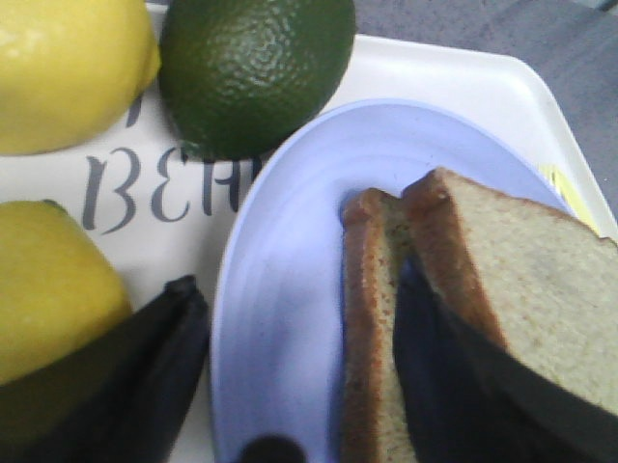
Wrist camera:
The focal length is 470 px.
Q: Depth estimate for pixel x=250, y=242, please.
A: about 0.169m
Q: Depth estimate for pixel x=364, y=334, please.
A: about 0.165m
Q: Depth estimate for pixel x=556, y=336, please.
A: about 0.149m
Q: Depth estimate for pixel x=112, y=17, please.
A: about 0.125m
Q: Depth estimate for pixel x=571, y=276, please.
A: about 0.179m
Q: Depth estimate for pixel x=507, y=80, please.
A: about 0.336m
